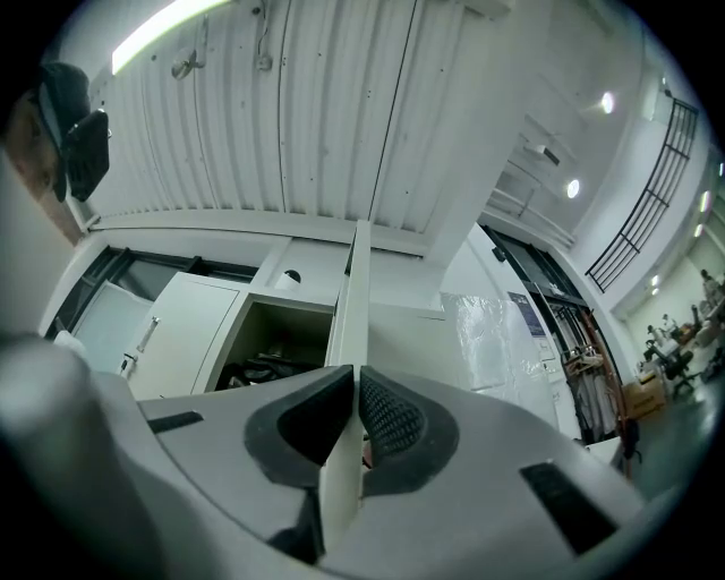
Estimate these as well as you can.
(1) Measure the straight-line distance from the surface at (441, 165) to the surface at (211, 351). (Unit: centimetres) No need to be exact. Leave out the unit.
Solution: 151
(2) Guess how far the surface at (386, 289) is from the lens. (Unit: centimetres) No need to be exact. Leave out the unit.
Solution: 113
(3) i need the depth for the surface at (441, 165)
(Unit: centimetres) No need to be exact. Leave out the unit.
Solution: 100
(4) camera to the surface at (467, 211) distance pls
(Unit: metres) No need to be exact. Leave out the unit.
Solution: 0.99
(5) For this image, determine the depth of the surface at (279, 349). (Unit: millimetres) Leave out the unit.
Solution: 565
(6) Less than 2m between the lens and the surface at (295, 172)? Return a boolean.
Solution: true
